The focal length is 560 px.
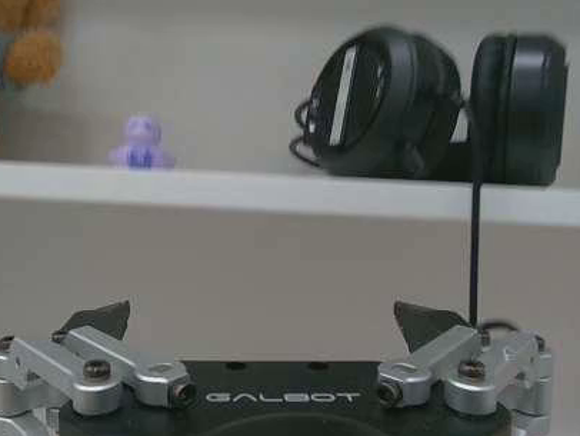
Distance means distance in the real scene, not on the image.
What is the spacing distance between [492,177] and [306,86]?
0.243 metres

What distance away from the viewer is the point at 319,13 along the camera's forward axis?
1.742ft

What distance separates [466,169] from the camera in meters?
0.326

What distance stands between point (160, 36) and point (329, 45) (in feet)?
0.533

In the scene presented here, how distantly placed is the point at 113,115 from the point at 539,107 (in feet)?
1.212

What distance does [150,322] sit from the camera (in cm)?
52.3

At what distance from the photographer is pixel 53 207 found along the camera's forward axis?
1.692 ft

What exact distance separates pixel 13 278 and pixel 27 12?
0.818ft

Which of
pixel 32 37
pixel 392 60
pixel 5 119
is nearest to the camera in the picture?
pixel 392 60

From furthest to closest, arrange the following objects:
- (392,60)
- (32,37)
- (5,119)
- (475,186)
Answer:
(5,119)
(32,37)
(392,60)
(475,186)

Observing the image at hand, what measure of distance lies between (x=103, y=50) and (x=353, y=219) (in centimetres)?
28.9

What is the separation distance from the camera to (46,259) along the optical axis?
1.696 feet

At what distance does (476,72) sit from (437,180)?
70 millimetres

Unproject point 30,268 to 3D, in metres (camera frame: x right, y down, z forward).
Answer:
(-0.248, 0.048, 0.517)

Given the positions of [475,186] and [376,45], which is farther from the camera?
[376,45]

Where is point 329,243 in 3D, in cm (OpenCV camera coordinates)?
(3.5, 2.3, 52.9)

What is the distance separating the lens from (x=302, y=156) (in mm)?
476

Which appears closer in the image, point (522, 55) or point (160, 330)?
point (522, 55)

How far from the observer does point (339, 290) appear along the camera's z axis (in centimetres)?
53.1

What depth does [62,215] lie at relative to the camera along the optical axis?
20.33 inches

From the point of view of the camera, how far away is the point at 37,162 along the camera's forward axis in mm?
518

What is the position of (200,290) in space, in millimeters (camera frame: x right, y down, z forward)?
(-84, 68, 524)

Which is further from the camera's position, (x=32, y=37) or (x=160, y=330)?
(x=160, y=330)
